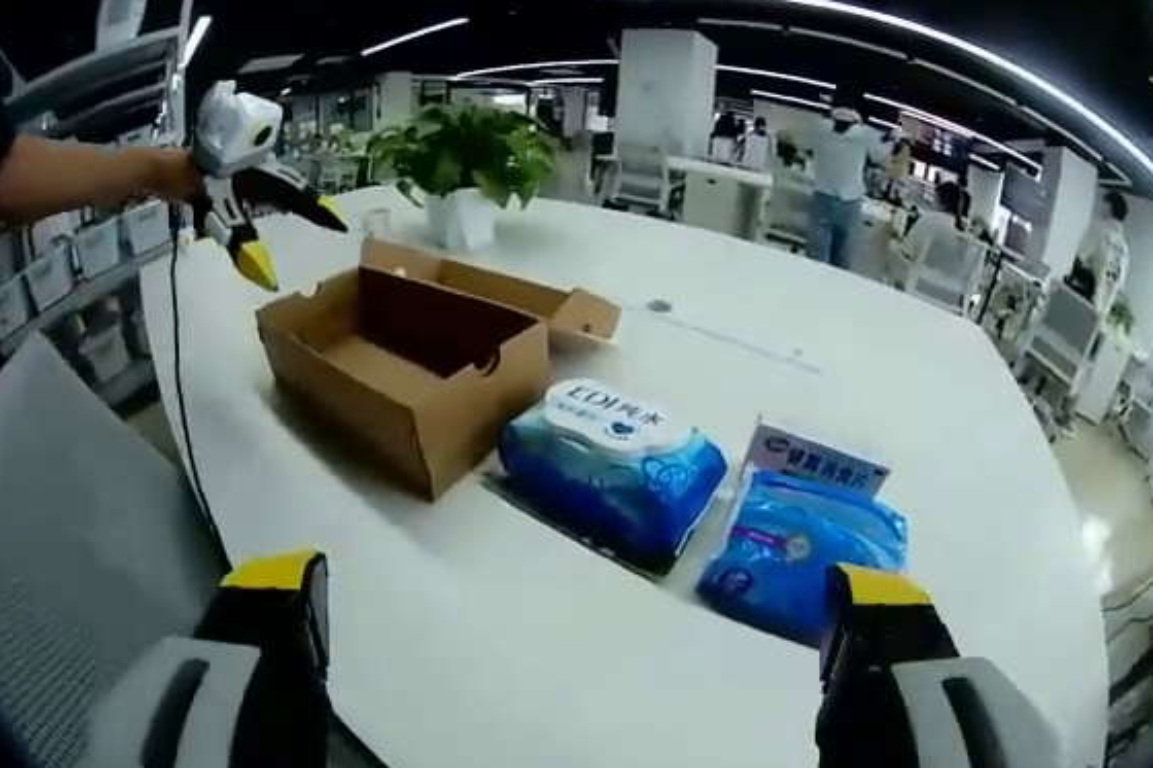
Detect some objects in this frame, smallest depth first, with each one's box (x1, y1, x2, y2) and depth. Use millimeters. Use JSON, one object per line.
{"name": "blue plastic package", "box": [698, 472, 908, 647], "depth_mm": 223}
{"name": "blue plastic package", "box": [500, 379, 727, 572], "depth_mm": 264}
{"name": "brown cardboard box", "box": [360, 239, 620, 340], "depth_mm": 400}
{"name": "brown cardboard box", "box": [257, 266, 550, 500], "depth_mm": 438}
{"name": "green potted plant", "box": [369, 105, 556, 249], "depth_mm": 714}
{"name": "gray mesh office chair", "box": [607, 142, 673, 216], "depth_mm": 3321}

